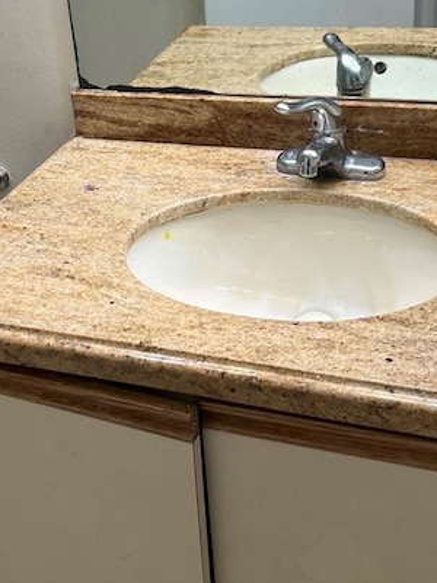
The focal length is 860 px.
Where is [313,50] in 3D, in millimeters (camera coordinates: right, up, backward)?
(135, 343, -1214)

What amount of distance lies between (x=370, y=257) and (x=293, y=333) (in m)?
0.31

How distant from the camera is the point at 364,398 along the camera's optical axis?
756 millimetres

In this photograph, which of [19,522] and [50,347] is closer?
[50,347]

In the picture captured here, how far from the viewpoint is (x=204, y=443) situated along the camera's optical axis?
871 mm

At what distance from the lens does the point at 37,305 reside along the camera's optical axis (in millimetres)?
910

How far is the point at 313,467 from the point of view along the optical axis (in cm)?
83

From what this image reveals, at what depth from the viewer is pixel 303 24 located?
3.94ft

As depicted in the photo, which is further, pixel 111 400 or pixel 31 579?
pixel 31 579

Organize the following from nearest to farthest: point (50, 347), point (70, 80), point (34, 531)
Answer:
point (50, 347) → point (34, 531) → point (70, 80)

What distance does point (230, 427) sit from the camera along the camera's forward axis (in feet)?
2.78

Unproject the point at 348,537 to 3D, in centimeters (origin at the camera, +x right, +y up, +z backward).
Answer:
(12, -24, -86)

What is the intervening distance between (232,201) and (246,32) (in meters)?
0.27

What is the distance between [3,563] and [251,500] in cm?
38

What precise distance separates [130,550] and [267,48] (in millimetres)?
709

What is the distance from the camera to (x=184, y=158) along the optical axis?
1.24 metres

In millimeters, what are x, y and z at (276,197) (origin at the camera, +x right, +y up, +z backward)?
(75, 124, -1133)

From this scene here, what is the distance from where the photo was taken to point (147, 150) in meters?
1.27

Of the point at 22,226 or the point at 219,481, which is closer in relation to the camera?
the point at 219,481

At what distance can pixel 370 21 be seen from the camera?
3.85 ft

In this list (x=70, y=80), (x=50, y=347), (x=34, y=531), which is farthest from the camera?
(x=70, y=80)

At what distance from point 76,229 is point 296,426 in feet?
1.30

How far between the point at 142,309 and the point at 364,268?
357 millimetres
